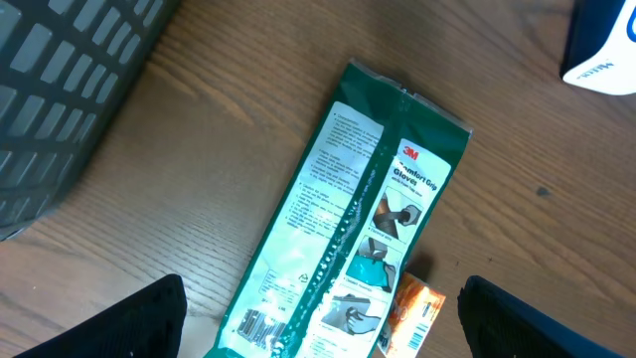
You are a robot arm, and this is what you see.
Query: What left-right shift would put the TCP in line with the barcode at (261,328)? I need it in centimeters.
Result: 5.1 centimeters to the left
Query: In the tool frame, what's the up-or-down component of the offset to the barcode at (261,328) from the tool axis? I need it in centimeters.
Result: 16.8 centimeters down
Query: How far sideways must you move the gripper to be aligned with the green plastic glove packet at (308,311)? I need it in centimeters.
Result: 1.0 centimeters to the left
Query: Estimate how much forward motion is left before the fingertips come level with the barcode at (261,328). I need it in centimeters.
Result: about 12.4 centimeters
